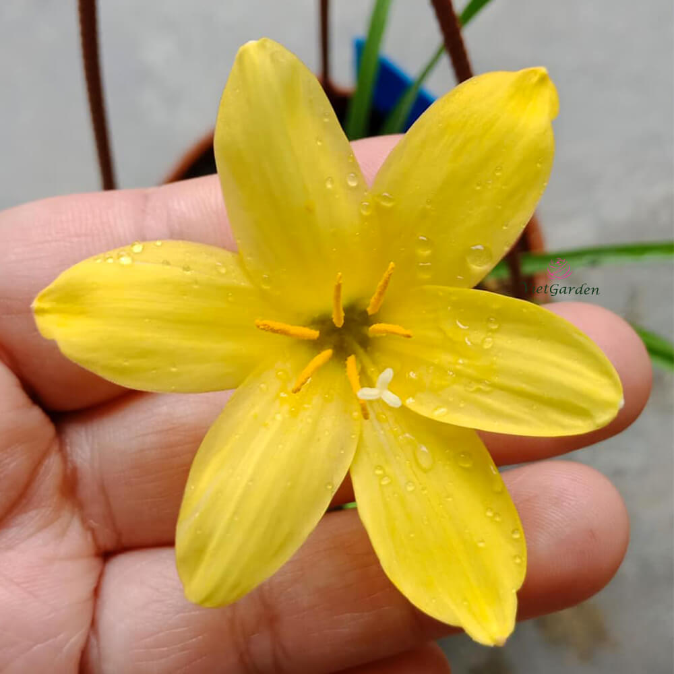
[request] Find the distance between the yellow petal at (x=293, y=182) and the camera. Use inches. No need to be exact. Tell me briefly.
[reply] The yellow petal at (x=293, y=182) sits about 5in away.
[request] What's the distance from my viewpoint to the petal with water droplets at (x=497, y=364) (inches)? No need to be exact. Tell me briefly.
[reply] Approximately 5in.
